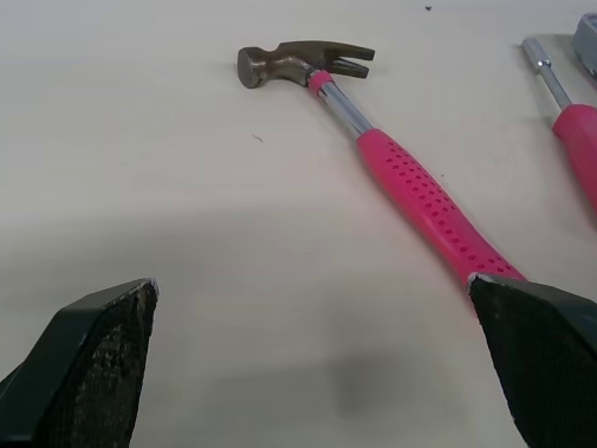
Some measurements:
<question>Estimate the camera's range to point (577, 238). In cm, please. Tell me briefly.</question>
<answer>Around 19.1 cm.</answer>
<question>Measure the straight-line distance from point (569, 239) to point (530, 155). In cm, please. Tell me briefly.</question>
<answer>I get 5.0 cm.</answer>
<question>What distance separates point (437, 180) from the camera? In cm, please. Tell me briefly.</question>
<answer>20.2 cm.</answer>
<question>Give the depth of point (374, 411) relative to the camera. In cm, please. Tell me briefly.</question>
<answer>It's 12.7 cm away.</answer>
<question>Who's closer to the camera, point (313, 78) or point (569, 239)? Tell me briefly.</question>
<answer>That's point (569, 239).</answer>
<question>distance from camera to point (530, 155)? In cm, please. Tell me briefly.</question>
<answer>22.3 cm from the camera.</answer>
<question>What is the depth value of point (290, 324)? In cm, please. Tell me briefly.</question>
<answer>That's 14.1 cm.</answer>
